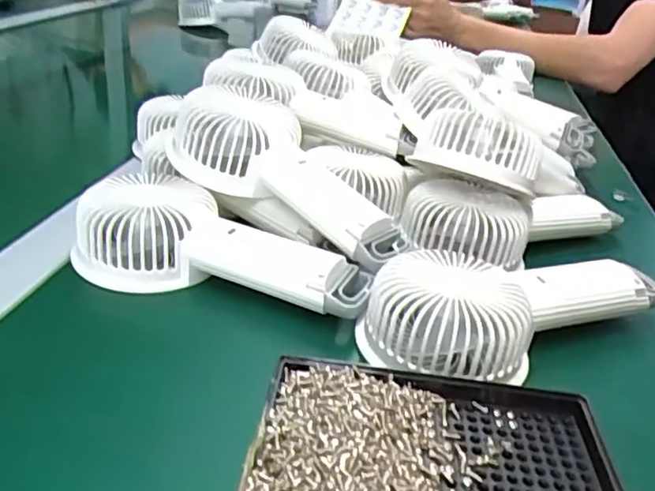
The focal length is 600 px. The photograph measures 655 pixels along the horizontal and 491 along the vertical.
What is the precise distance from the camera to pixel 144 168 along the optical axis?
42.0cm

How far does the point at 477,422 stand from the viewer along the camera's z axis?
0.847ft

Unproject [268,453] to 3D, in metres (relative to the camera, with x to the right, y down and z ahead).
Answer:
(-0.022, 0.077, 0.222)

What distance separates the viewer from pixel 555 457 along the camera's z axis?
0.808 feet

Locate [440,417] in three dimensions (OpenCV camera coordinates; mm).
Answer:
(49, 74, 260)

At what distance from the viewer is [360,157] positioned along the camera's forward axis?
1.454 ft

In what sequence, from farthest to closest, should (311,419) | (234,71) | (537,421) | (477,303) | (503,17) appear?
1. (503,17)
2. (234,71)
3. (477,303)
4. (537,421)
5. (311,419)

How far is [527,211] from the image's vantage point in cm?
41.0

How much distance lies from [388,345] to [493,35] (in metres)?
0.788

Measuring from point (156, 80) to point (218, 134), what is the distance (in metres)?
1.799

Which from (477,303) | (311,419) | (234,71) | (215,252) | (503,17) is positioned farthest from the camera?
(503,17)

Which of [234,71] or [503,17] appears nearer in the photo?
[234,71]

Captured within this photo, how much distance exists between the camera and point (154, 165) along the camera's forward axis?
41.1cm

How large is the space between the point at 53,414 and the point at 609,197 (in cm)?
47.2

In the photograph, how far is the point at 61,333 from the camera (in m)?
0.369

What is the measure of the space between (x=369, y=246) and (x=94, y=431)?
0.663ft

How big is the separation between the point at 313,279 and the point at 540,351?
128mm

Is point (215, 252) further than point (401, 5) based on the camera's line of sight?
No

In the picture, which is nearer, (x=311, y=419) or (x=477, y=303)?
(x=311, y=419)

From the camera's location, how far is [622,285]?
34.3 cm

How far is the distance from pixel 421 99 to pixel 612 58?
592 millimetres

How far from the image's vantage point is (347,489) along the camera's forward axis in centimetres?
21.2

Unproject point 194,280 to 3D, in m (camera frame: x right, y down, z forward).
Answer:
(-0.076, 0.020, 0.347)
